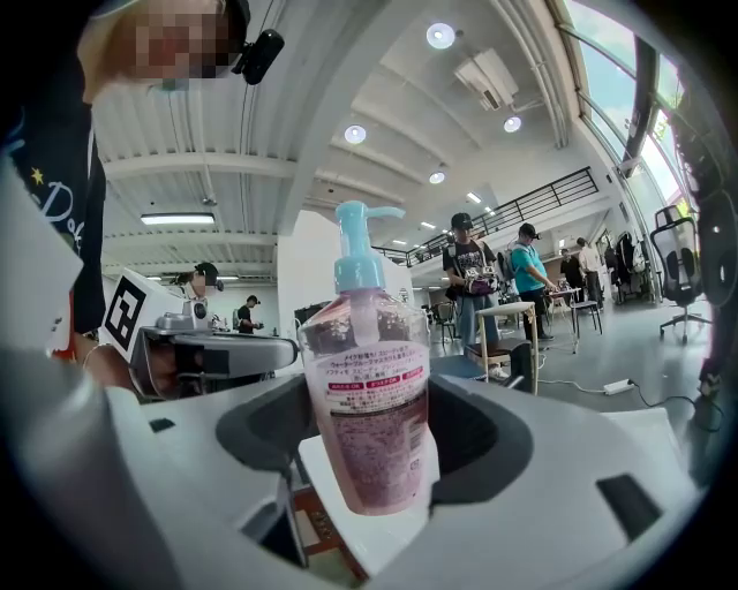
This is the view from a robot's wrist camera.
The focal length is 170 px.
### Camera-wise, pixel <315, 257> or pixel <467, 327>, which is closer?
That would be pixel <467, 327>.

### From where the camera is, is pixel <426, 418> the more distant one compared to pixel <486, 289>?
no

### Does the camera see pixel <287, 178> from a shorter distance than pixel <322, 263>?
yes

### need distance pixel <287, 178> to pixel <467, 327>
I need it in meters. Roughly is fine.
About 2.4 metres.

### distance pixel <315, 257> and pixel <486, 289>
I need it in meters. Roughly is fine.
It comes to 3.2 metres.

